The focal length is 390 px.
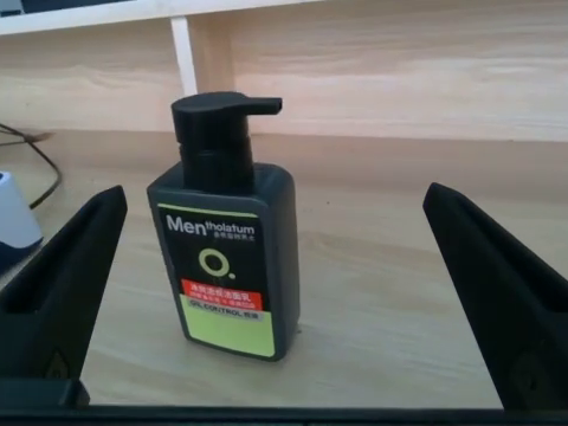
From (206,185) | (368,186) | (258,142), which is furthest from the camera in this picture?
(258,142)

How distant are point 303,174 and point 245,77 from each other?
14.2 cm

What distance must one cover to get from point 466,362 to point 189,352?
14.1cm

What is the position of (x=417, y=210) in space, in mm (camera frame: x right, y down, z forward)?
(107, -2, 323)

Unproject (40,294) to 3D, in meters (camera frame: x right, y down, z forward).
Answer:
(-0.053, 0.018, 0.080)

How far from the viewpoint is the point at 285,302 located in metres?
0.185

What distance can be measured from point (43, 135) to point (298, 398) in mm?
562

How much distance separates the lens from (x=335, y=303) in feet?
0.772

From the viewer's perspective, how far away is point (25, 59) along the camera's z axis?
1.696 feet

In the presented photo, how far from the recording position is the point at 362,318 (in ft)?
0.737

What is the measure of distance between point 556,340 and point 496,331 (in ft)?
0.062

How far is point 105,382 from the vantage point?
18.9cm

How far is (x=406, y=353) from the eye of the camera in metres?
0.204

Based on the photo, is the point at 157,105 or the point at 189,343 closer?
the point at 189,343

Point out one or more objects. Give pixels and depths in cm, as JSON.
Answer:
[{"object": "black pump bottle", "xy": [221, 255], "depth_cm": 17.0}]

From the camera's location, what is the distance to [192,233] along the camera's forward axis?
0.556 ft

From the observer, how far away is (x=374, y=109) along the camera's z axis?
415 mm
